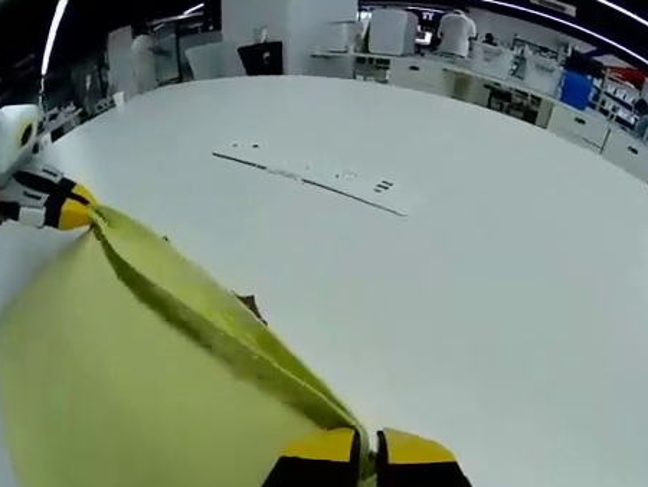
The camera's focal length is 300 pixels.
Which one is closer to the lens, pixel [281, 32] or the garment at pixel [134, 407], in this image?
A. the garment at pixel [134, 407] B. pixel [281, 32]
A

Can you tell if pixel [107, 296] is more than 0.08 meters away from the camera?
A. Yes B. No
A

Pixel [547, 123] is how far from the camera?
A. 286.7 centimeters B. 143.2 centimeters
B

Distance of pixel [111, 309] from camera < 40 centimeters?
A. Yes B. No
A

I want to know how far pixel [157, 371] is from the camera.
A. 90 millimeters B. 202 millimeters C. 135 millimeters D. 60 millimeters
C

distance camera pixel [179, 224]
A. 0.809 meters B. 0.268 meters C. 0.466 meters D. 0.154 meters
B

